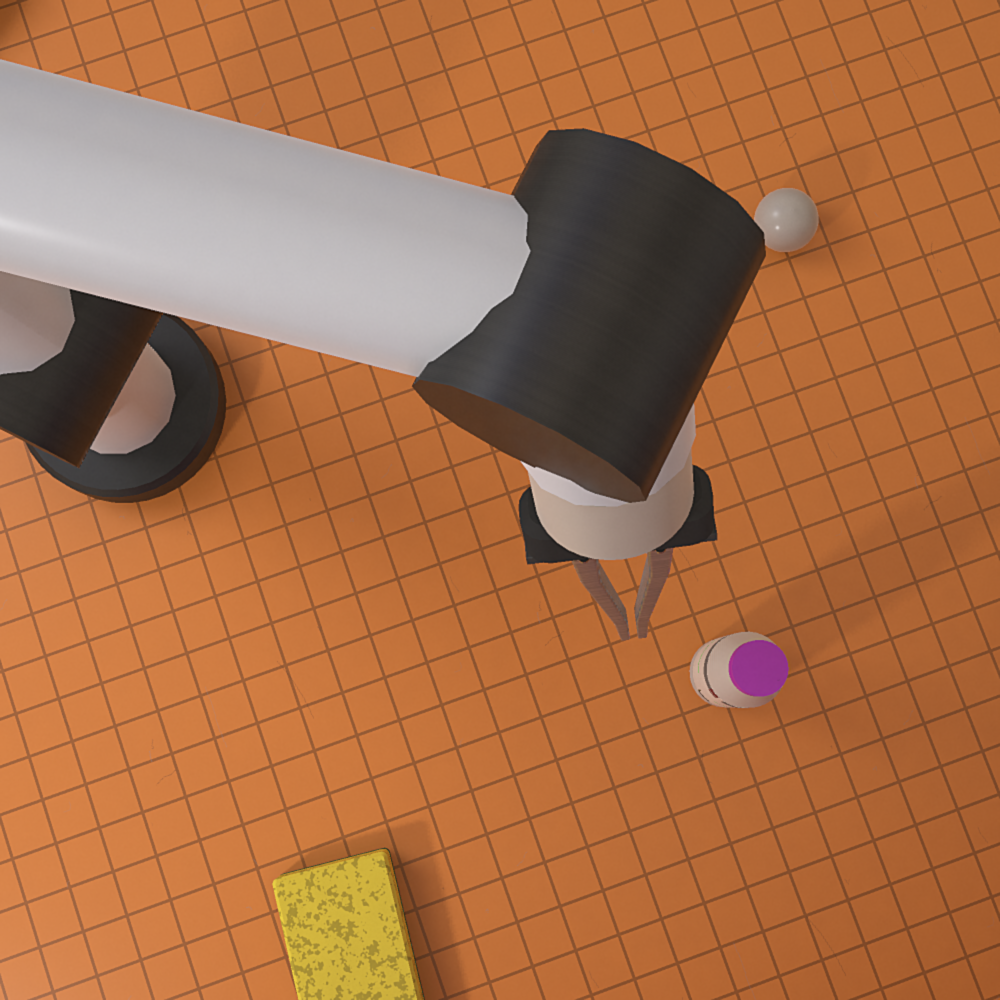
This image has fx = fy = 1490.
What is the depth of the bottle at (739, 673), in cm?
82.6
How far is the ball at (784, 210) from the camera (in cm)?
91.3
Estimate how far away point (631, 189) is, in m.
0.505
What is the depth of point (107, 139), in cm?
49.8
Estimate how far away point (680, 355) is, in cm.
51.4
